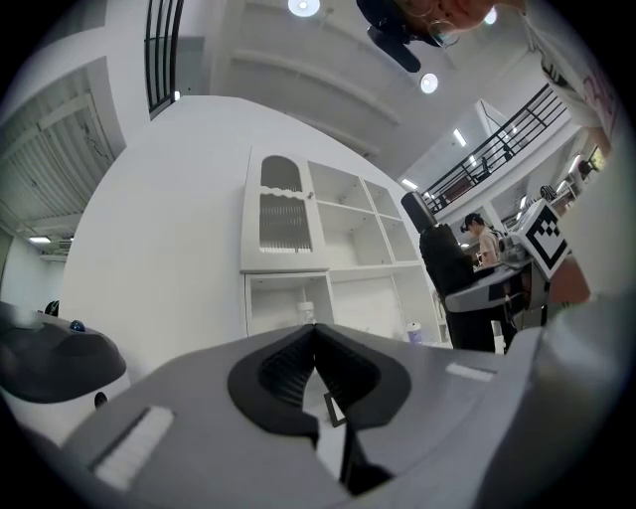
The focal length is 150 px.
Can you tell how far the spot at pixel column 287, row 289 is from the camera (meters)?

0.689 meters

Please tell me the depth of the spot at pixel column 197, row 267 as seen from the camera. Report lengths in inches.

21.8 inches

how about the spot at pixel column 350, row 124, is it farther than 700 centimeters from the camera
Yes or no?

no

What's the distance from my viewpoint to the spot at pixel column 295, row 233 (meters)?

0.527 meters

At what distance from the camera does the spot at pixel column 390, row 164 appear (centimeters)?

483.6 centimeters

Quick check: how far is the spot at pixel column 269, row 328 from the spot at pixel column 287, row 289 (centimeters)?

19.3 centimeters

